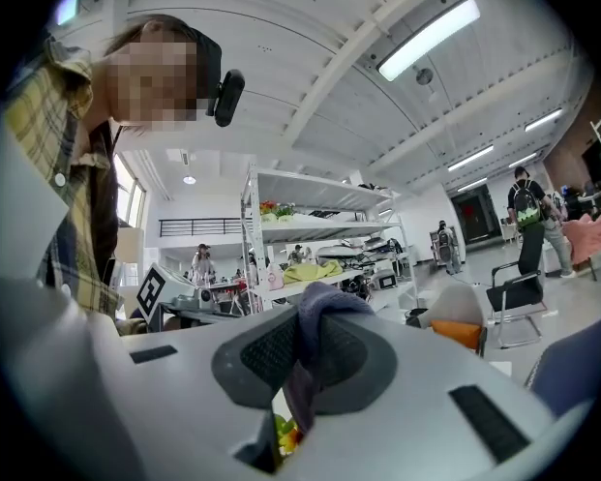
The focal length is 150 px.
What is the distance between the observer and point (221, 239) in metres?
6.281

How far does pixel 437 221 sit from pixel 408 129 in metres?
3.687

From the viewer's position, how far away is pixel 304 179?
3.813 feet

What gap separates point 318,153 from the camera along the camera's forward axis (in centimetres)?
207.8

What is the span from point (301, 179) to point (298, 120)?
0.970 metres

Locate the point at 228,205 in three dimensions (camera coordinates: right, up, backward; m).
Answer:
(-3.420, 1.636, -6.493)

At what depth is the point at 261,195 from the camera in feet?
4.373

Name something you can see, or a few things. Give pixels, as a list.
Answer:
- cloth (308, 315)

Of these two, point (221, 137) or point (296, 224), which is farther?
point (221, 137)

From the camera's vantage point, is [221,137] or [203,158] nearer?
[221,137]

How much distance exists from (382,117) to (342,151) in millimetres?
890

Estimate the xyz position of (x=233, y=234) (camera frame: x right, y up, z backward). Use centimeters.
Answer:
(-313.0, 25.8, -654.1)

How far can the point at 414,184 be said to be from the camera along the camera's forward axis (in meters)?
3.649

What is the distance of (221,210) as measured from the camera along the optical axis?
6.322 metres

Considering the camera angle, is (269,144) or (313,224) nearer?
(313,224)

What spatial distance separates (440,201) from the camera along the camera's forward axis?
3.575 m

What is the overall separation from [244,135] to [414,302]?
3220 millimetres

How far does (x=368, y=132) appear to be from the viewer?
6.015ft
